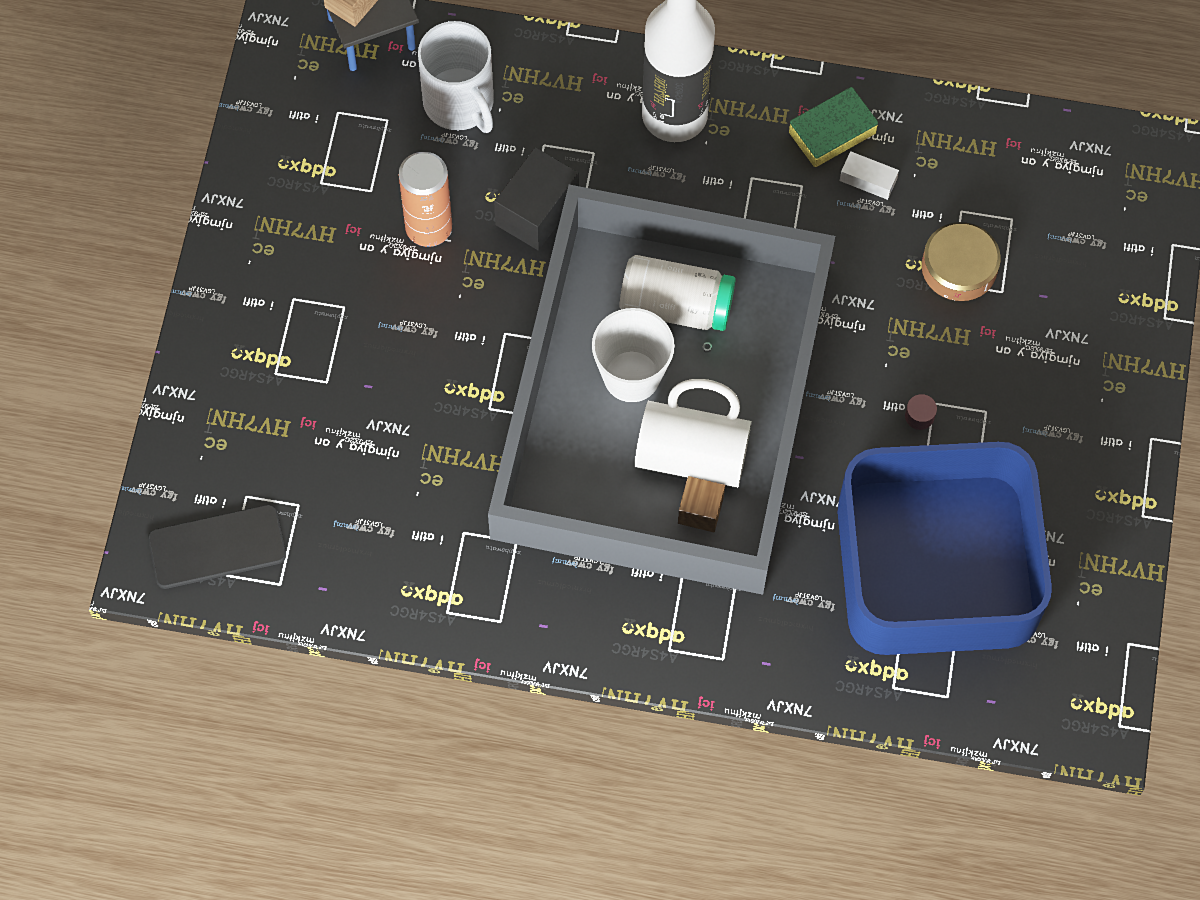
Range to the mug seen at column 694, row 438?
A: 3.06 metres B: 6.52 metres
A: 3.06 metres
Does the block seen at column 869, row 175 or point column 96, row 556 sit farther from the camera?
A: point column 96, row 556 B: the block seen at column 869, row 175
A: point column 96, row 556
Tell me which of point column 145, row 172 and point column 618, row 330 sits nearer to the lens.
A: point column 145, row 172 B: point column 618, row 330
B: point column 618, row 330
